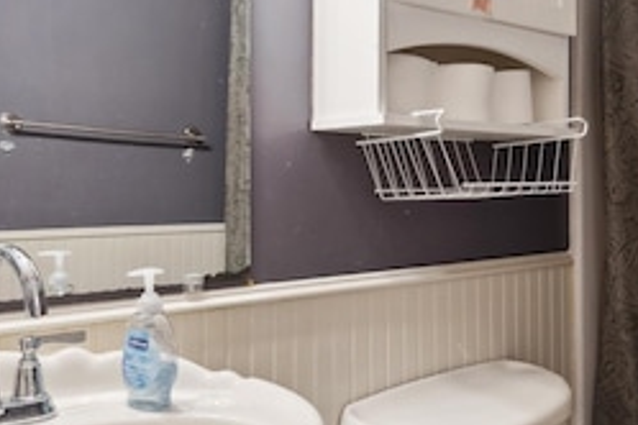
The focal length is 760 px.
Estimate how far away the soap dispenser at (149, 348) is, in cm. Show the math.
Endpoints: (149, 267), (149, 411)
Real size: about 17.7 cm
Size in pixels = 411 - 267 = 144 px
Depth = focal length * real size / size in pixels = 760 * 17.7 / 144 = 93.4 cm
